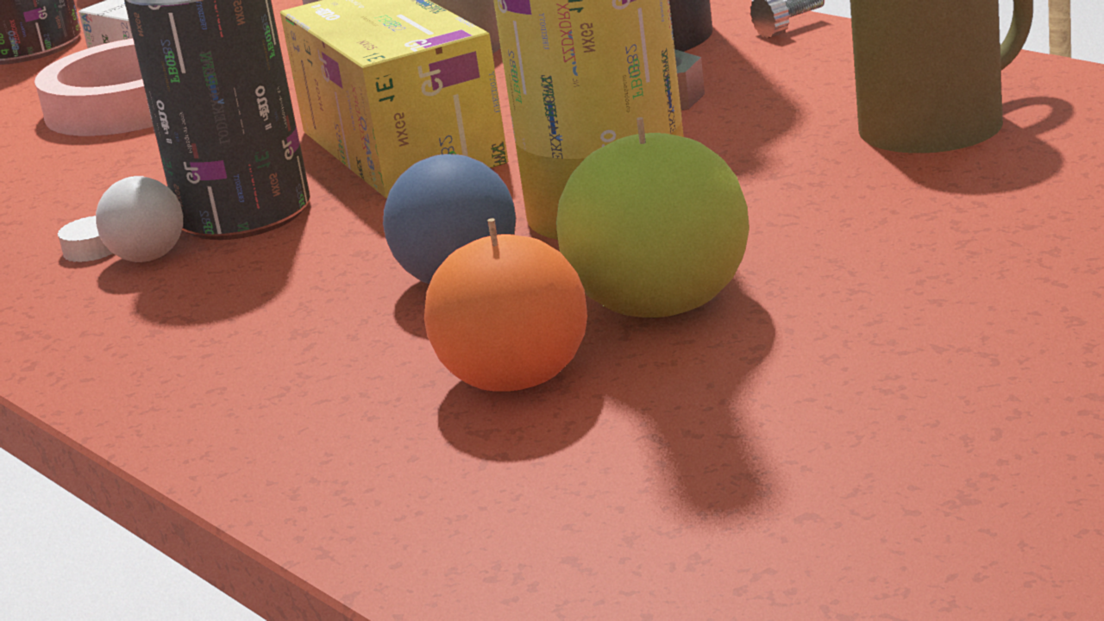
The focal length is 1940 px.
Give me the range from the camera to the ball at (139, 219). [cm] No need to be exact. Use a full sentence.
The distance from the camera to the ball at (139, 219) is 88 cm.
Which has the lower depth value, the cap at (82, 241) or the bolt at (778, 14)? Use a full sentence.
Between the cap at (82, 241) and the bolt at (778, 14), the one that comes first in depth is the cap.
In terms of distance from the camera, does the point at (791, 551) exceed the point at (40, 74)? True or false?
False
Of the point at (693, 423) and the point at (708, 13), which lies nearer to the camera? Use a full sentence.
Of the point at (693, 423) and the point at (708, 13), nearest the camera position is the point at (693, 423).
